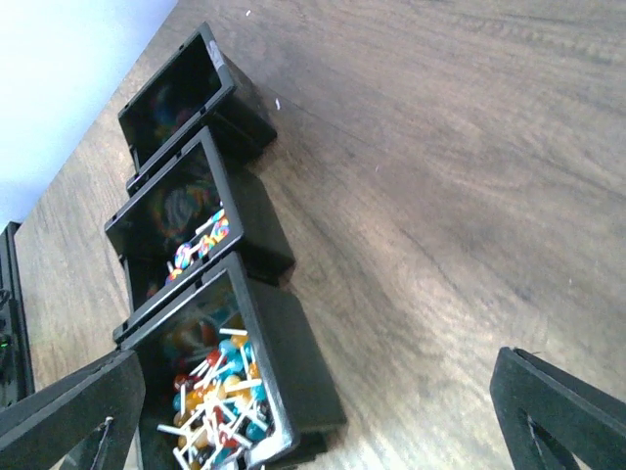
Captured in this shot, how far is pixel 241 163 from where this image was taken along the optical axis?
1.264ft

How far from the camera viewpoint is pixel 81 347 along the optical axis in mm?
454

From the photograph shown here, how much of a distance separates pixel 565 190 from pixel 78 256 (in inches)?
22.43

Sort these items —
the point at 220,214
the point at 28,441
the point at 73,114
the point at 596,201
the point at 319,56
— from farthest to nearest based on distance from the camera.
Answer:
1. the point at 73,114
2. the point at 319,56
3. the point at 220,214
4. the point at 596,201
5. the point at 28,441

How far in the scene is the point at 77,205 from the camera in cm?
58.6

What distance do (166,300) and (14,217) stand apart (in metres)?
0.67

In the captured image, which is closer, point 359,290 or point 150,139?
point 359,290

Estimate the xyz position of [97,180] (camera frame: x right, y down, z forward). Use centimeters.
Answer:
(-32.4, -8.2, 57.4)

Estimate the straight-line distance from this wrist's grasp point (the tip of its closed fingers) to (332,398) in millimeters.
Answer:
171

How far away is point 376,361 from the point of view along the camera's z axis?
25.3 centimetres

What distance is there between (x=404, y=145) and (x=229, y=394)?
0.768 ft

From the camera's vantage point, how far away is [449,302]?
0.24m

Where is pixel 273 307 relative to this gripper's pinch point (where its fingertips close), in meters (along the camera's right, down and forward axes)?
(-0.027, 0.014, 0.160)

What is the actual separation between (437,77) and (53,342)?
546 millimetres

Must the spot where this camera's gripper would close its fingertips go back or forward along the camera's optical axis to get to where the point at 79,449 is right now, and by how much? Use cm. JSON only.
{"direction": "back", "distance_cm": 1.8}

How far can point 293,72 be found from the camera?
15.73 inches

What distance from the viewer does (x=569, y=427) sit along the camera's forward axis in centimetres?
6.7

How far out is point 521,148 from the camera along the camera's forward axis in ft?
0.81

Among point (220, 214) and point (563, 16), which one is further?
point (220, 214)

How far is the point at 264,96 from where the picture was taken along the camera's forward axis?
16.33 inches

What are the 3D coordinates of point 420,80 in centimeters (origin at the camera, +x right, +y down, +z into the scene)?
(8.8, -12.5, 30.7)

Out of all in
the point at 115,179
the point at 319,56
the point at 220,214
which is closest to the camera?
the point at 220,214

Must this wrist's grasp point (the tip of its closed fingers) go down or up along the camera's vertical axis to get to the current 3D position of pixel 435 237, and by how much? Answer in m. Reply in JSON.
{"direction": "up", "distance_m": 0.033}

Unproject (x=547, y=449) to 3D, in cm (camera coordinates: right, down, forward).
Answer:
(4.9, 4.4, 7.8)

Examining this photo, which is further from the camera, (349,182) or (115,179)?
(115,179)

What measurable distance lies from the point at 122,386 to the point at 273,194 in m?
0.28

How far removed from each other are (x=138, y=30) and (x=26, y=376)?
574 millimetres
